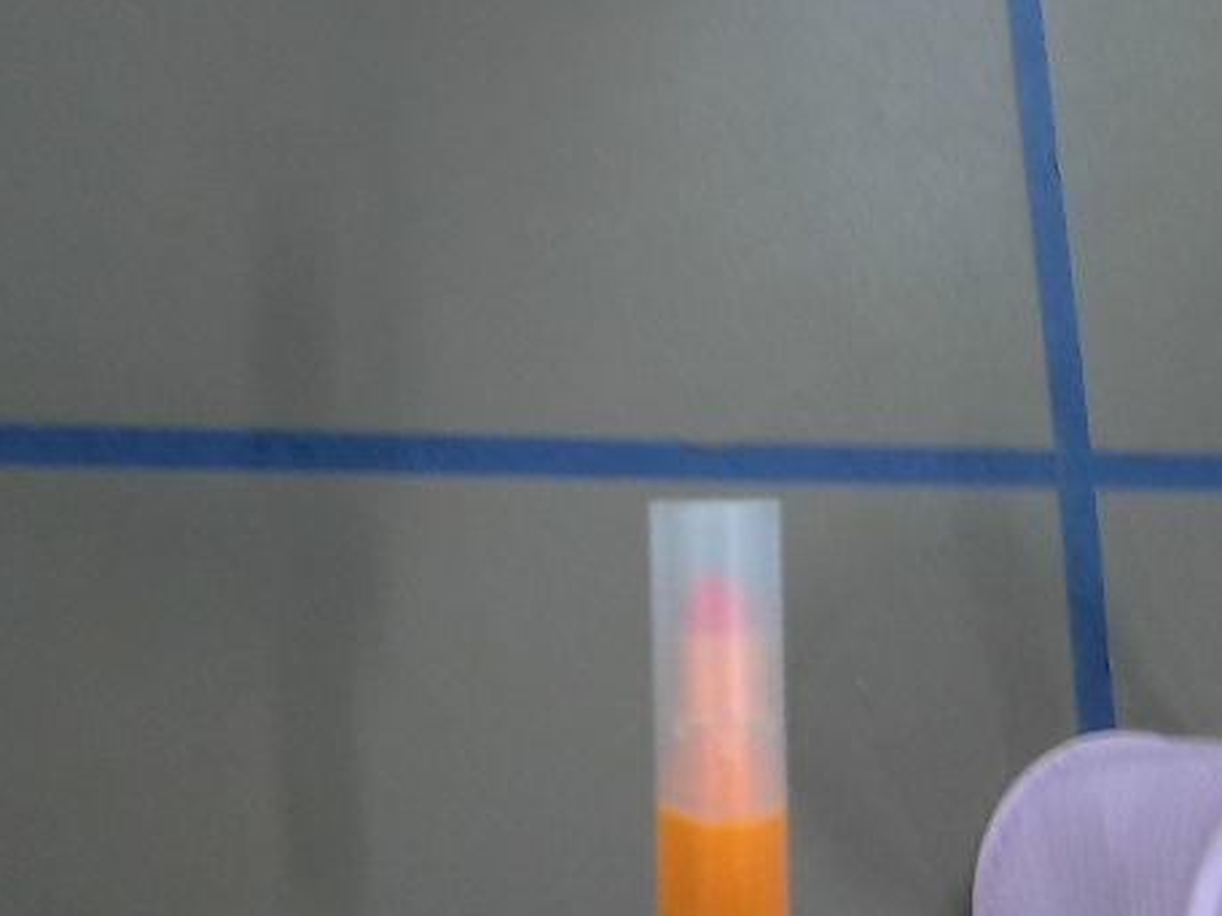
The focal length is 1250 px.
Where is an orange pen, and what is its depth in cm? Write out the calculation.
Position in the image: (723, 887)
Edge pixels: (660, 776), (786, 774)
Span in the image = √((786 - 660)² + (776 - 774)²) = 126 px
True span ≈ 1.4 cm
Depth = focal length × true span / span in the image = 1250 × 1.4 / 126 = 13.9 cm
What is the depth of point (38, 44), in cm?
31.7
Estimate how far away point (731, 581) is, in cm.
14.0
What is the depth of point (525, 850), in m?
0.288
